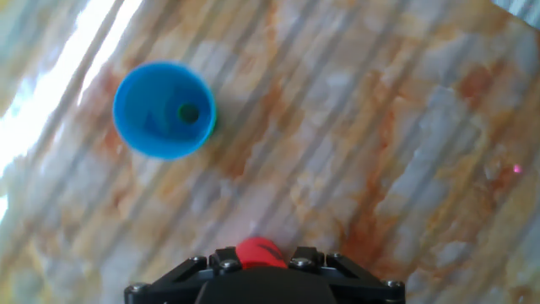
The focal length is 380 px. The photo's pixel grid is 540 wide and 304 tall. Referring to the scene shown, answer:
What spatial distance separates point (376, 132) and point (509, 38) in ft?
0.546

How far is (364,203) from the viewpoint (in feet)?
1.321

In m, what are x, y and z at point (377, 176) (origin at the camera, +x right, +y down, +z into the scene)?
(0.110, 0.030, 0.401)

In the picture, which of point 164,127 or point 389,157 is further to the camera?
point 389,157

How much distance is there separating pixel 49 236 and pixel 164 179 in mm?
133

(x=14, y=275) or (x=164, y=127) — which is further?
(x=14, y=275)

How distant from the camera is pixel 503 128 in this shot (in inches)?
15.75

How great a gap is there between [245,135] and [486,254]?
0.286m

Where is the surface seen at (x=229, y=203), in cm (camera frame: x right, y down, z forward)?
(-4.6, 5.7, 40.0)

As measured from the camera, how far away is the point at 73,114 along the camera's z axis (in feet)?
1.282

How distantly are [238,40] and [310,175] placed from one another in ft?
0.518

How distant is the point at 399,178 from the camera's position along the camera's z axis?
40.2 cm

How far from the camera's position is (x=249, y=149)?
397 millimetres

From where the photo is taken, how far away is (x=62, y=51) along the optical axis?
0.387m

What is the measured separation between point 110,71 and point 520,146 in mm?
432

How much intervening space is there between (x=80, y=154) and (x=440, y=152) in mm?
373

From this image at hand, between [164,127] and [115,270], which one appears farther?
[115,270]

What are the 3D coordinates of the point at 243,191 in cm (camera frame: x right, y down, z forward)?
(-3.1, 4.5, 39.9)

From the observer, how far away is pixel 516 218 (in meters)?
0.406

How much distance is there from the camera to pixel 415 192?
0.403 meters

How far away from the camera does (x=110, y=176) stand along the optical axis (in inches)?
15.57
